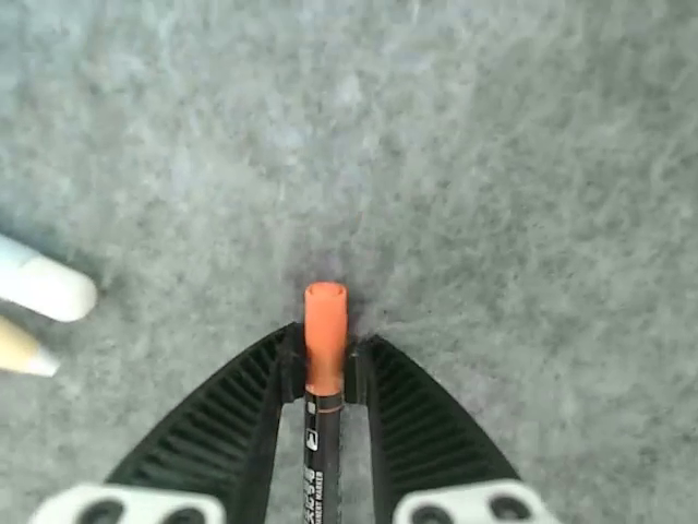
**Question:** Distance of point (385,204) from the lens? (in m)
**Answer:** 0.110

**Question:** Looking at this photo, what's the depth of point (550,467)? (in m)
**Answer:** 0.140

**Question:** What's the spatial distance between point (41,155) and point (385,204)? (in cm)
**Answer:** 7.4

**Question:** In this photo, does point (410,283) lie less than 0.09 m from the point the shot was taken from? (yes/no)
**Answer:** No

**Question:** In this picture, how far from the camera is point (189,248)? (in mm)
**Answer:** 113

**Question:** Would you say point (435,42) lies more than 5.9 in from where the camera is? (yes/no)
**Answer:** No

